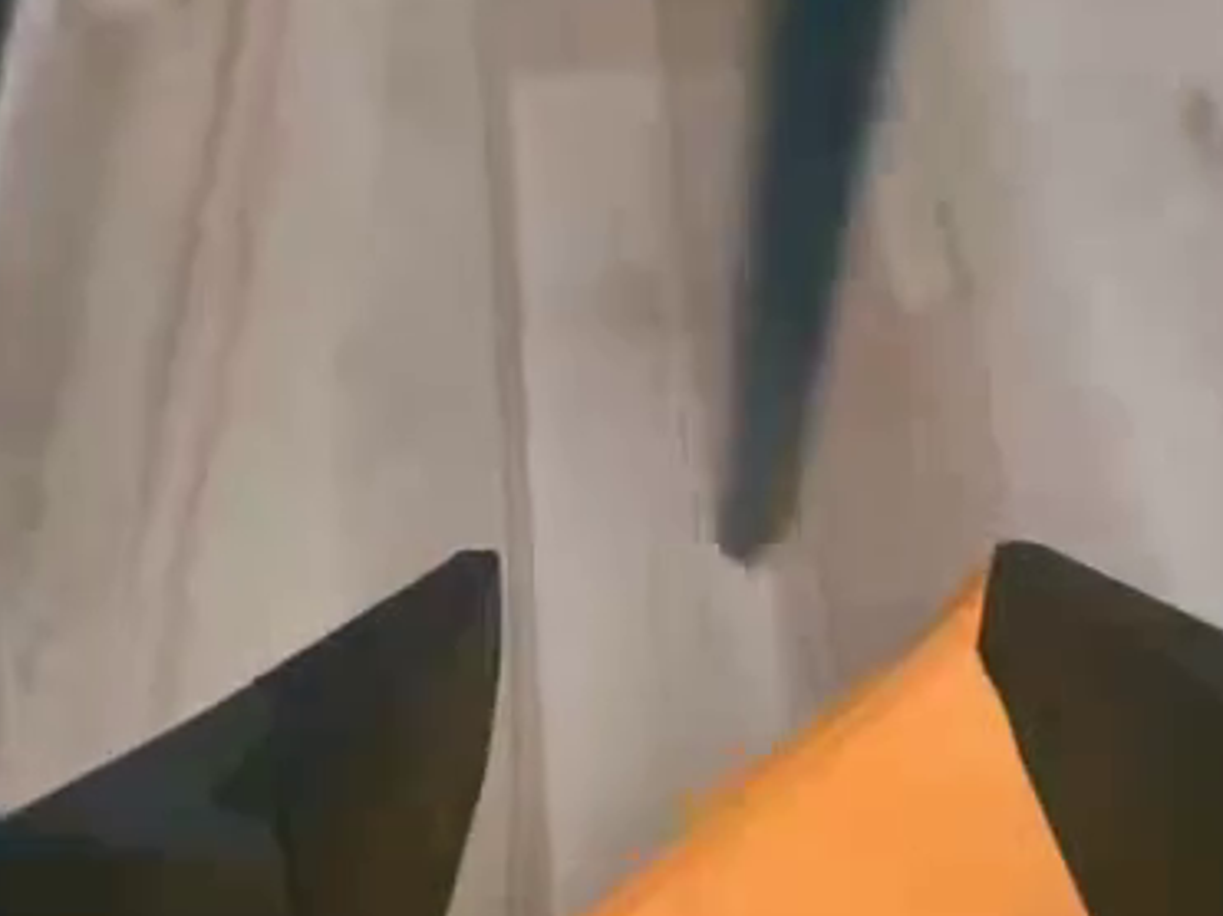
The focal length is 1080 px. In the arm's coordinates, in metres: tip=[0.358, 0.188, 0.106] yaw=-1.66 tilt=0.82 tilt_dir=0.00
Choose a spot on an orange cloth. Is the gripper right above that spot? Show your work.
Orange cloth: pixel (855, 845)
Going straight down, the gripper lands at: (753, 748)
Gap right in the picture ≈ 0.017 m
Gap up in the picture ≈ -0.019 m
Picture right, in the arm's axes = (cos(yaw), sin(yaw)) = (cos(-1.66), sin(-1.66)) = (-0.089, -0.996)
Picture up, in the arm's axes = (-sin(yaw), cos(yaw)) = (0.996, -0.089)
Move = gap right × picture right + gap up × picture up = 0.017 × (-0.089, -0.996) + (-0.019) × (0.996, -0.089) = (-0.020, -0.015) m
New position = tip + move = (0.358, 0.188) + (-0.020, -0.015) = (0.338, 0.173) m
Length of the move = √((-0.020)² + (-0.015)²) = 0.025 m
Lined up (within 0.02 m)? 0.025 ≥ 0.02, so no
